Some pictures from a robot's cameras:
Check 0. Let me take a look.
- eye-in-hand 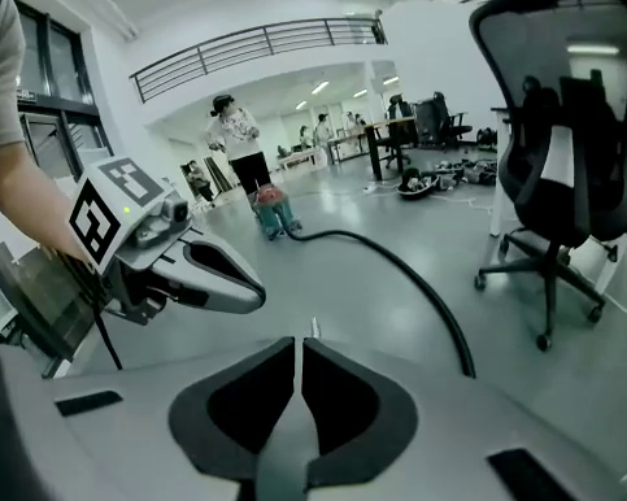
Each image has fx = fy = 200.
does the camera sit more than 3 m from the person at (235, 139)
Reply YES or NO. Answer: NO
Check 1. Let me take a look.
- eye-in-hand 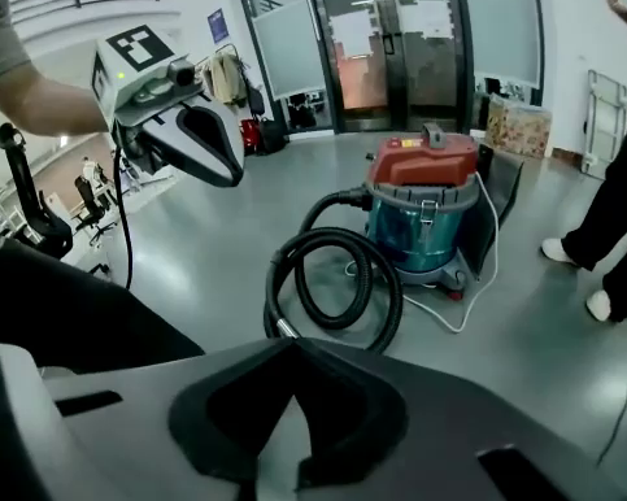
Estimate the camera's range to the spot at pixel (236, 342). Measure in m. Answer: 0.61 m
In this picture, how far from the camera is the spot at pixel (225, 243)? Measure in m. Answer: 1.05 m
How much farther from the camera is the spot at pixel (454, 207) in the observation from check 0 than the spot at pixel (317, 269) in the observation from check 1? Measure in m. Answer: 0.67 m
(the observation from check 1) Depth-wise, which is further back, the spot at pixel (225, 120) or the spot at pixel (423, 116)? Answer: the spot at pixel (423, 116)
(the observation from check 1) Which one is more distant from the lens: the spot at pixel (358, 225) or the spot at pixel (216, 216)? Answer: the spot at pixel (216, 216)
